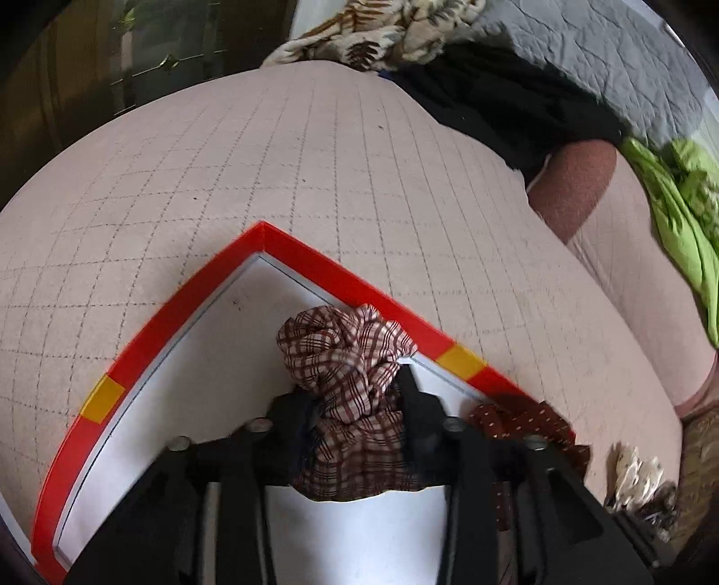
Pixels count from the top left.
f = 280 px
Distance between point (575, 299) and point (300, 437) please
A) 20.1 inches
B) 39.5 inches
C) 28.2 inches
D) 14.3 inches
D)
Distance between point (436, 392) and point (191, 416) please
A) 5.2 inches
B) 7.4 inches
A)
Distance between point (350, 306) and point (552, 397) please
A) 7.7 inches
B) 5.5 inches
A)
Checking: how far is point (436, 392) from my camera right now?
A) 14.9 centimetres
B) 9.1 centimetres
A)
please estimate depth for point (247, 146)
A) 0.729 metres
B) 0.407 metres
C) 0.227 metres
C)
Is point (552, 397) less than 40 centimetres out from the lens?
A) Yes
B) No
A)
